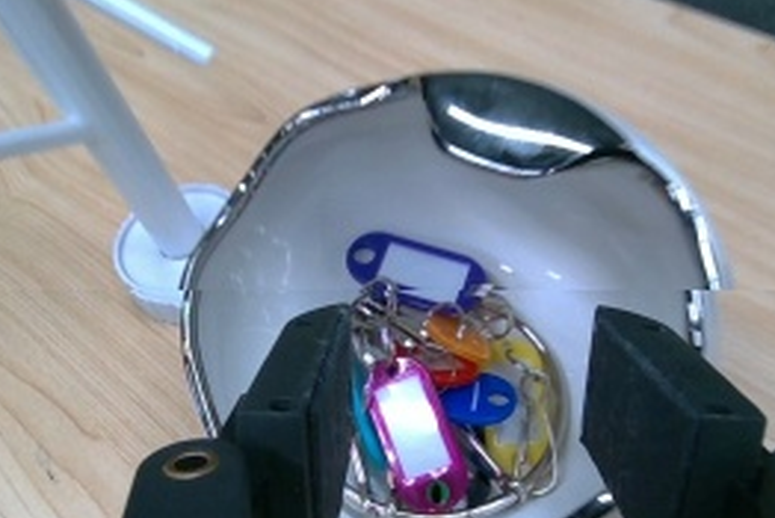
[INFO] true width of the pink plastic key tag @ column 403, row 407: 1.8 centimetres.
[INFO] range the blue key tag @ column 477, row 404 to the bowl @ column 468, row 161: 7.5 centimetres.
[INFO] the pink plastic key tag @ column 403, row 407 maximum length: 4.4 centimetres.
